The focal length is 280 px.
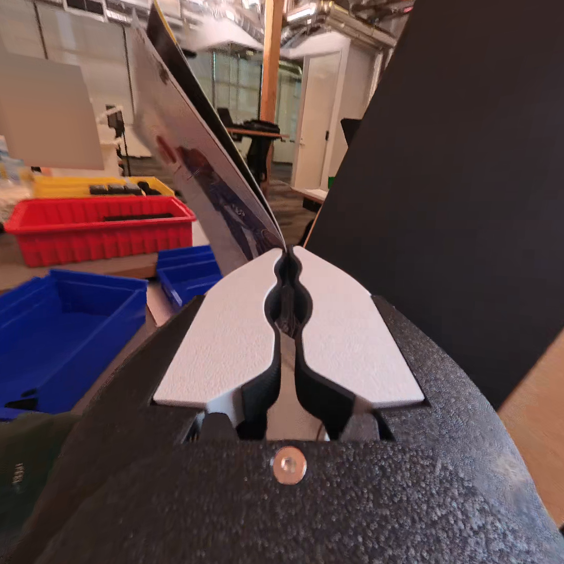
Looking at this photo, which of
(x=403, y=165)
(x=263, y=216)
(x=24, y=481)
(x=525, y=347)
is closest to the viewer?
(x=263, y=216)

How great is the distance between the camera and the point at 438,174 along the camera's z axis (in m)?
0.25

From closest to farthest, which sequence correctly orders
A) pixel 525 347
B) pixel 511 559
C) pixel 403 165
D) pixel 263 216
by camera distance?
pixel 511 559
pixel 263 216
pixel 525 347
pixel 403 165

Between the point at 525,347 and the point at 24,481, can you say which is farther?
the point at 24,481

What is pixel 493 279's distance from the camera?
201mm

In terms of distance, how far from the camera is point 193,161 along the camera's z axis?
0.487ft

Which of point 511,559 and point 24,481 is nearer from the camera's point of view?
point 511,559

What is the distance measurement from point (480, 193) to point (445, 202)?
0.03 m

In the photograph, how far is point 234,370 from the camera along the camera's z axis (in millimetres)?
72

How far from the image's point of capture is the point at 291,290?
15.0cm

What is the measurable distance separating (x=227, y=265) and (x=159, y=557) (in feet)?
0.56

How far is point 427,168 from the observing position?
0.834 ft

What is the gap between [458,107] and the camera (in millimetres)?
238

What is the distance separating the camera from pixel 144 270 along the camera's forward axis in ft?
2.46

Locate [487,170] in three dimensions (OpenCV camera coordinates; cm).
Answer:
(17.0, -9.3, 22.0)

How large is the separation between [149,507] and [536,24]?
35.8cm

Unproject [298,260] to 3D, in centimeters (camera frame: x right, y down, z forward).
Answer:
(0.7, -1.0, 11.5)

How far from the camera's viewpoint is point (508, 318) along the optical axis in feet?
0.61

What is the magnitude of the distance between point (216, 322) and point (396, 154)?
27.5 centimetres

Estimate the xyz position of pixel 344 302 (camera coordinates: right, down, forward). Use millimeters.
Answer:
(21, 6, 93)

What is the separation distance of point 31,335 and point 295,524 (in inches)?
28.89

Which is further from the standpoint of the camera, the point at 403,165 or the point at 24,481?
the point at 24,481

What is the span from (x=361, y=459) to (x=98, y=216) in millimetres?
1078
